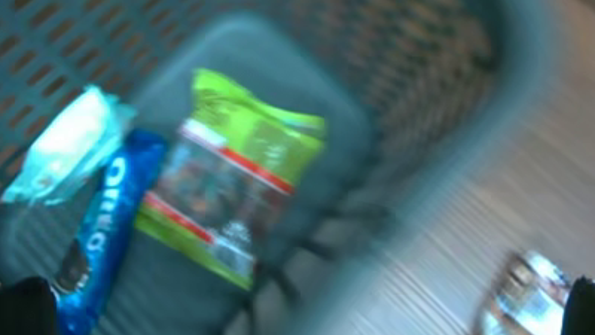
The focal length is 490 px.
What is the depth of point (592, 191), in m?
0.52
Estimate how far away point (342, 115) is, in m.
0.50
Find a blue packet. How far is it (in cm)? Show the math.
Pixel: (130, 171)
Endpoints: (79, 227), (126, 246)
Span in the image = √((126 − 79)² + (246 − 227)²) = 51 px
Physical span ≈ 4.4 cm
Depth = focal length × physical span ÷ span in the image = 490 × 4.4 ÷ 51 = 42.3 cm
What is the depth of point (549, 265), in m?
0.49
